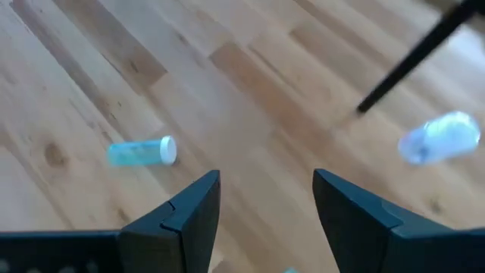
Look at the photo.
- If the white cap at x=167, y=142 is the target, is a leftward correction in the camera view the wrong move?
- no
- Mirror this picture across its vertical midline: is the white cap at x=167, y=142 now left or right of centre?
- right
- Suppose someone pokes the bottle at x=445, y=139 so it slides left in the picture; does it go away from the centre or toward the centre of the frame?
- toward the centre
